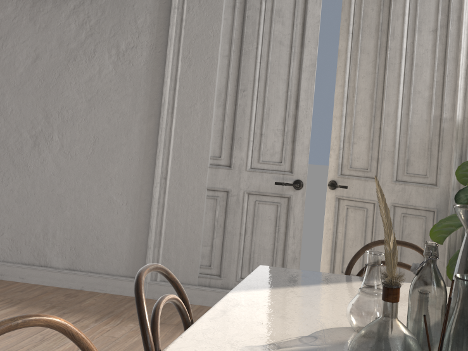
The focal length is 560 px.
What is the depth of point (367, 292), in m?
1.494
